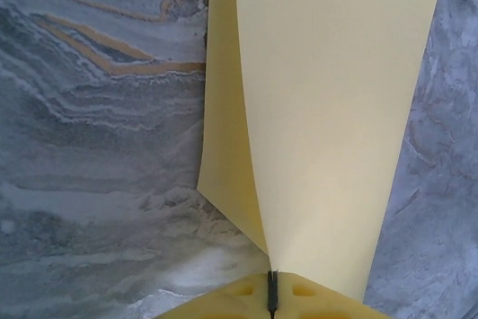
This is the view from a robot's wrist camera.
The depth of the paper at (332,21) is 0.107 meters.
Per the wrist feed, pointing the jaws at the paper at (332,21) needs a move up.
With respect to the gripper tips, the lateral displacement of the paper at (332,21) is 0.018 meters to the right.
